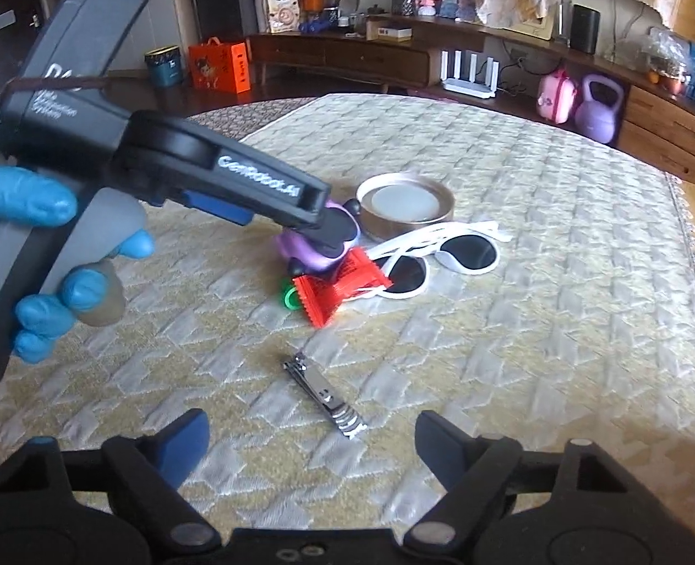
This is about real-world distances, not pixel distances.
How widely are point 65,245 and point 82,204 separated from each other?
0.019m

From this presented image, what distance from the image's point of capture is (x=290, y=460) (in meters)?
0.184

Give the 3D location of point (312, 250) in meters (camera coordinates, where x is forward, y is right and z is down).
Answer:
(0.252, -0.021, -0.020)

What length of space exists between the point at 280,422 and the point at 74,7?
211mm

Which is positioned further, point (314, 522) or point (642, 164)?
point (642, 164)

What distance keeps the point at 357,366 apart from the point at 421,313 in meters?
0.058

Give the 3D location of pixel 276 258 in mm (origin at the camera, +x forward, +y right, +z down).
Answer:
(296, -51, -18)

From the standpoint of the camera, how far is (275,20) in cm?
197.0

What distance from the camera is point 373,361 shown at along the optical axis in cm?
22.9

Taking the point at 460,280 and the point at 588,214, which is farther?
the point at 588,214

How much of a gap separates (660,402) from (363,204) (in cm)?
25.7

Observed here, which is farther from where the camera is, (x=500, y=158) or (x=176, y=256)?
(x=500, y=158)

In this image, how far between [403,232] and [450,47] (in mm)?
1722

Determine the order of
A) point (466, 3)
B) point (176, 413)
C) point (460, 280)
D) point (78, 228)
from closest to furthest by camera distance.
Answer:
1. point (78, 228)
2. point (176, 413)
3. point (460, 280)
4. point (466, 3)

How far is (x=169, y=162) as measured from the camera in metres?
0.131

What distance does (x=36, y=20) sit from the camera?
10.240 ft

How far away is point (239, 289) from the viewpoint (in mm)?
273

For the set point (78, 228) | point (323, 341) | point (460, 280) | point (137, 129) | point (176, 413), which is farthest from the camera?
point (460, 280)

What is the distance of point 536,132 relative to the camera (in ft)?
1.625

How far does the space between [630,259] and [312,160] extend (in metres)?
0.325

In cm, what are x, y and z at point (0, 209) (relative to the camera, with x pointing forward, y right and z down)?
(11.0, -12.7, -3.1)

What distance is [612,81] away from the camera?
1180 mm

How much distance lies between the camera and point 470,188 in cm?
37.2
